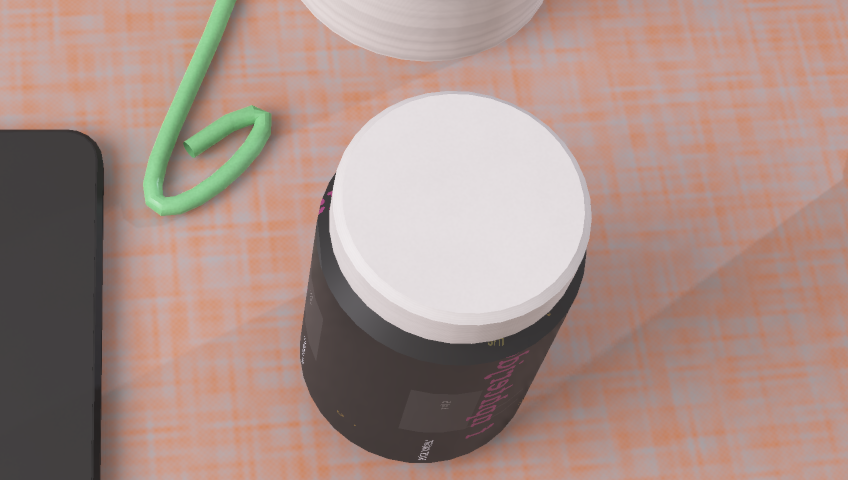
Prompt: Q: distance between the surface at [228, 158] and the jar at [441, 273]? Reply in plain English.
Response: About 136 millimetres.

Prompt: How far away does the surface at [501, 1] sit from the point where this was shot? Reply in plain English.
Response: 484 millimetres from the camera.

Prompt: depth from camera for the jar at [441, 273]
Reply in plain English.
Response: 364 millimetres or so.

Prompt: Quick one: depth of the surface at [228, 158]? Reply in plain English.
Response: That's 482 millimetres.

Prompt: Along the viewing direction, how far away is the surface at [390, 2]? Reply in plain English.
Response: 477 millimetres.

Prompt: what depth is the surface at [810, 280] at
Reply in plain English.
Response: Around 488 millimetres.

